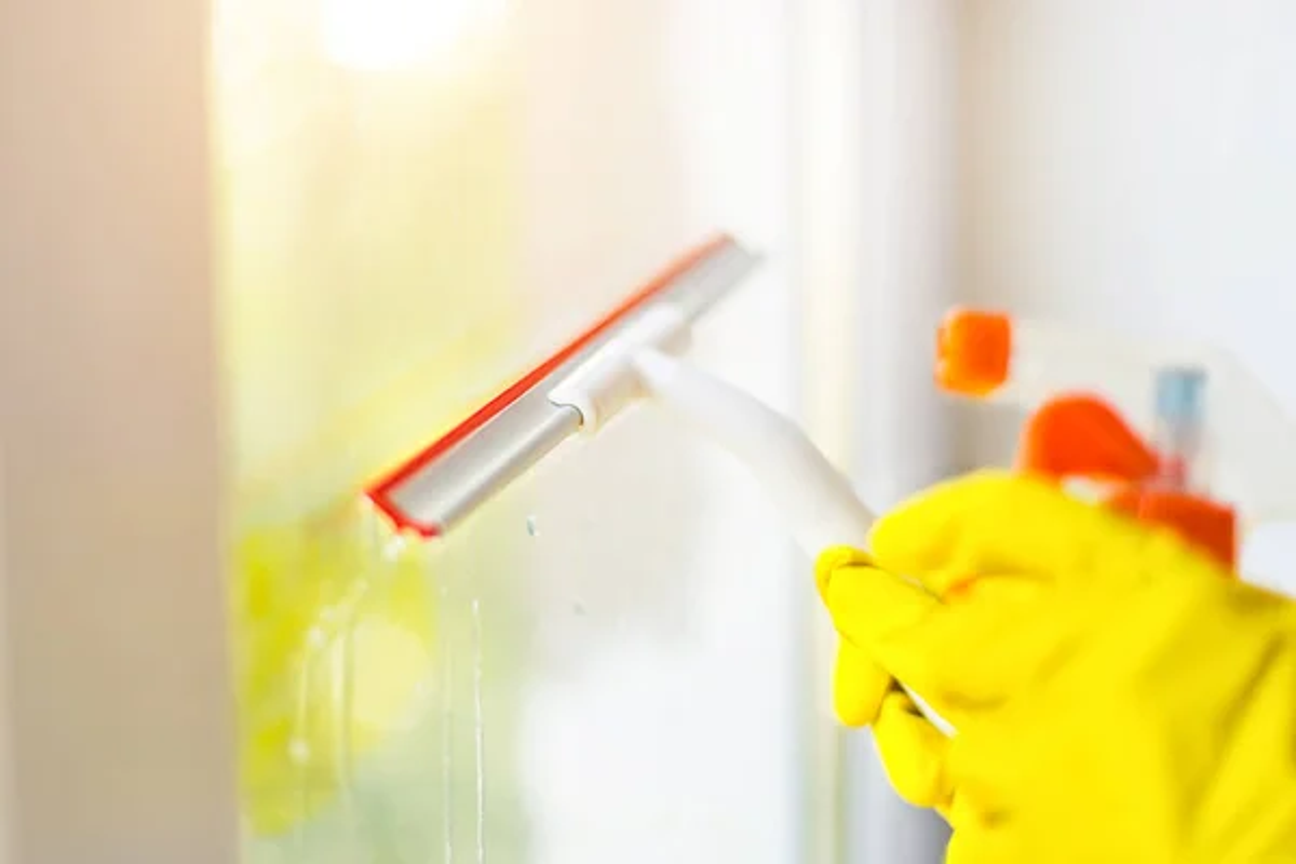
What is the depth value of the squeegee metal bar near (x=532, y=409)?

0.891 meters.

